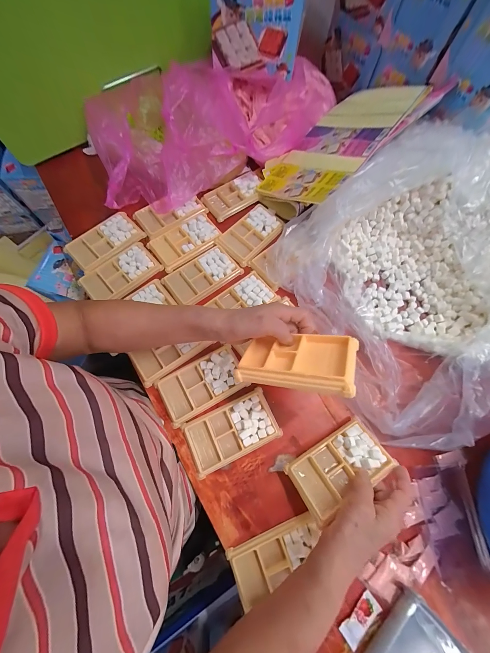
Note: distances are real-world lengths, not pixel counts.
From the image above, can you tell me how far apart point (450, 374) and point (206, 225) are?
50.0 centimetres

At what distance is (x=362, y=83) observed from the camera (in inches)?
24.03

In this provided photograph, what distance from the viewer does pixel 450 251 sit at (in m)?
0.461

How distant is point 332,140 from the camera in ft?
1.650

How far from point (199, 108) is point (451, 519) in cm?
82.6

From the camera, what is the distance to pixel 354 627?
1.012 ft

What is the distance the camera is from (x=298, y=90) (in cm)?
54.9

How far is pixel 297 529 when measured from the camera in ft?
1.110

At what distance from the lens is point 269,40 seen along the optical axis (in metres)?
0.495

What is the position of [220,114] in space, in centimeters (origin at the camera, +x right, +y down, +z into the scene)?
(-4.9, -42.1, 48.9)

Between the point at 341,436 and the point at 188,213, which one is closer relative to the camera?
the point at 341,436

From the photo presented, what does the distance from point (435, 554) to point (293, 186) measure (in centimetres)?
63.4

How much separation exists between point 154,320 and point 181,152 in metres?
0.361

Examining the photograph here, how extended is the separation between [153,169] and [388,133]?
445 mm

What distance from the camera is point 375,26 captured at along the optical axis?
1.790 feet

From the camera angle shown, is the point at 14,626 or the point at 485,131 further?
the point at 485,131

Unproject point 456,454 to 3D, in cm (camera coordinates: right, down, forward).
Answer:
(32.4, 19.8, 37.9)

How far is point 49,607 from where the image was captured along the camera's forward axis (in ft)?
0.488

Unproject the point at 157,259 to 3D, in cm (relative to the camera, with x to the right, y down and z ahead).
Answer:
(-17.3, -13.2, 48.6)

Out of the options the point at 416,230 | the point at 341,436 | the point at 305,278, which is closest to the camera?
the point at 341,436

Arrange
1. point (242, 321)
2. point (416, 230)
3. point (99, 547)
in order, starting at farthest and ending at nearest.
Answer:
point (416, 230) → point (242, 321) → point (99, 547)

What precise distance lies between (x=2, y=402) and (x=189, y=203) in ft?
1.508
